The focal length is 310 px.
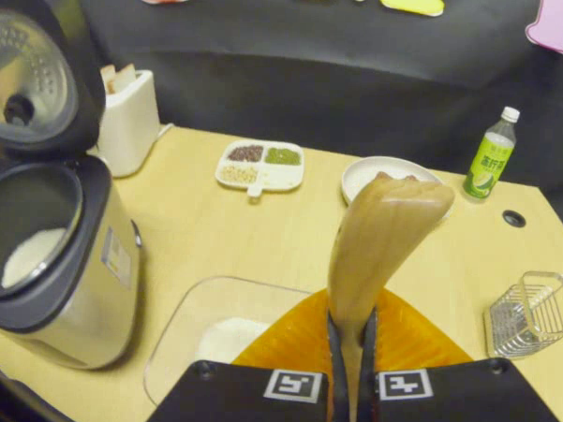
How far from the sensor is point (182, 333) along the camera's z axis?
0.296 meters

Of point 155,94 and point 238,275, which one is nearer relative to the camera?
point 238,275

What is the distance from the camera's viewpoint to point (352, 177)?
0.536m

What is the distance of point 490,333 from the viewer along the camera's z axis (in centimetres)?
26.9

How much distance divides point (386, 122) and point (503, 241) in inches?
16.35

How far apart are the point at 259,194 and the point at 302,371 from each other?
16.61 inches

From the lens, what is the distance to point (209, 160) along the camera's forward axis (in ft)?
1.890

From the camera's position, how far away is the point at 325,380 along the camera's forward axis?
0.072m

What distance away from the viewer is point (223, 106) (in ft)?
2.295

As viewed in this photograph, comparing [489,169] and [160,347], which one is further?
[489,169]

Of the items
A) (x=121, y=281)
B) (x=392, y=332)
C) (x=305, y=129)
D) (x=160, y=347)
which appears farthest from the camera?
(x=305, y=129)

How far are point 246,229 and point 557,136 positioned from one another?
33.51 inches

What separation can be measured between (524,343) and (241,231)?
1.314 feet

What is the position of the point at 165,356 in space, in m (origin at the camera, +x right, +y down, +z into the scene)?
(-0.133, 0.179, 0.269)

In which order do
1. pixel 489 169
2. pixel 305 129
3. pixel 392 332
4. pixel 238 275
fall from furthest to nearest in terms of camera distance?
pixel 305 129 > pixel 489 169 > pixel 238 275 > pixel 392 332

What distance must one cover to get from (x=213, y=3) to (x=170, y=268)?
0.634 meters

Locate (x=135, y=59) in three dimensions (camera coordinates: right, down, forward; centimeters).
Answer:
(-42.1, -42.7, 63.9)

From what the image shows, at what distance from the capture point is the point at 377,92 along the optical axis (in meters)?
0.606

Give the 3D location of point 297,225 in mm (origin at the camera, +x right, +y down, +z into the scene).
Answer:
(23, 24, 453)

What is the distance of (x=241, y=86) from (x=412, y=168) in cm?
45.0

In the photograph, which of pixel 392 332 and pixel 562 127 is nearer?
pixel 392 332

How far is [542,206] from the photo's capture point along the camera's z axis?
18.92 inches

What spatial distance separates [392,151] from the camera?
0.697 m
